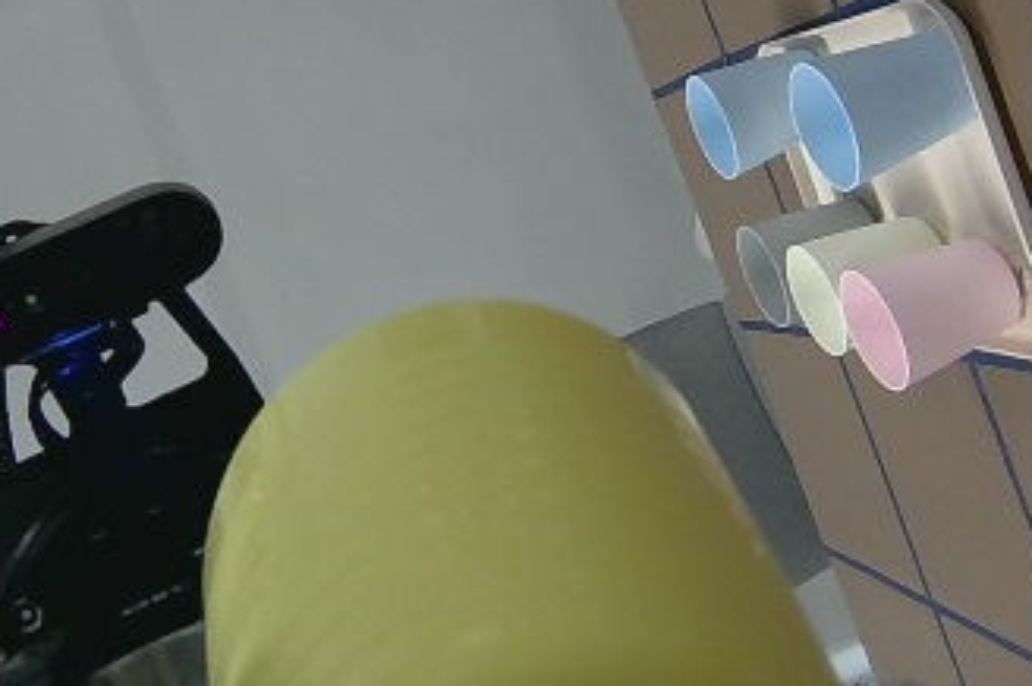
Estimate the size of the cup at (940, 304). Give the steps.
Actual size ≈ 10.3 cm
Opposite edges: (853, 340), (1016, 274)
Apparent size = √((1016 − 853)² + (340 − 274)²) = 176 px
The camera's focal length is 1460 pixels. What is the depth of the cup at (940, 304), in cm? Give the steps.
Distance = focal length × actual size / apparent size = 1460 × 10.3 / 176 = 85.4 cm
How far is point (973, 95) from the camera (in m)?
0.801
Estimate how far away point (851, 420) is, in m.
1.228
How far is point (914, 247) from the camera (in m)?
0.919
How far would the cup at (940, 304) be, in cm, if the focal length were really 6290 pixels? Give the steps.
Distance = focal length × actual size / apparent size = 6290 × 10.3 / 176 = 368.1 cm
